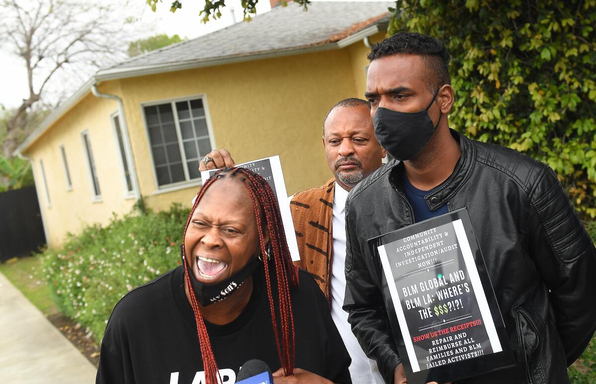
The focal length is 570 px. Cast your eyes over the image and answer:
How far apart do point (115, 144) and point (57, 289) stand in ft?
13.7

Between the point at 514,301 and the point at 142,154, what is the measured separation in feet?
37.3

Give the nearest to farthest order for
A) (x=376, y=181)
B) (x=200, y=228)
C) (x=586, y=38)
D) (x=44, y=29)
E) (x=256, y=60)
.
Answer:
(x=200, y=228) → (x=376, y=181) → (x=586, y=38) → (x=256, y=60) → (x=44, y=29)

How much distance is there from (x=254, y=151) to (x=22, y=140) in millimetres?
31031

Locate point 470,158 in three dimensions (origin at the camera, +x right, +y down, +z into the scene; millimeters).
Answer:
(623, -121, 2062)

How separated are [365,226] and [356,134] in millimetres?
878

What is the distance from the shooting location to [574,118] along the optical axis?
20.5 ft

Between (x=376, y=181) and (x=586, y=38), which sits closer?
(x=376, y=181)

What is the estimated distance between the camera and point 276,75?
13.3 metres

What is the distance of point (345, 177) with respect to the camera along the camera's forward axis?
9.79 ft

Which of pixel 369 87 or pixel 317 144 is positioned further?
pixel 317 144

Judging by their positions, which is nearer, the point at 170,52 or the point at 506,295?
the point at 506,295

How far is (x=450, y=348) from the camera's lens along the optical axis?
1.84 metres

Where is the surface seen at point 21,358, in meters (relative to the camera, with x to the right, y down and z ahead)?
(-4.13, 2.49, 8.51)

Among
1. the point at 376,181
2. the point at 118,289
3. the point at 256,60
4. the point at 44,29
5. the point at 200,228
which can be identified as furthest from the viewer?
the point at 44,29

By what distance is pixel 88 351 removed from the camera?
8.34 metres

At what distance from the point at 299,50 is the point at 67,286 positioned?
7049mm

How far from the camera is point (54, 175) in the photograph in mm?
21172

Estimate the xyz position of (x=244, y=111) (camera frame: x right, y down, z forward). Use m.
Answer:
(-1.23, -1.86, 13.11)

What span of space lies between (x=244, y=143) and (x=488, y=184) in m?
11.2

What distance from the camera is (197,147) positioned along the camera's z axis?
516 inches

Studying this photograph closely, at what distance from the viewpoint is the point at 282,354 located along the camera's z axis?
1.88m

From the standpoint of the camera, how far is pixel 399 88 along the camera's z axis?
2088 mm
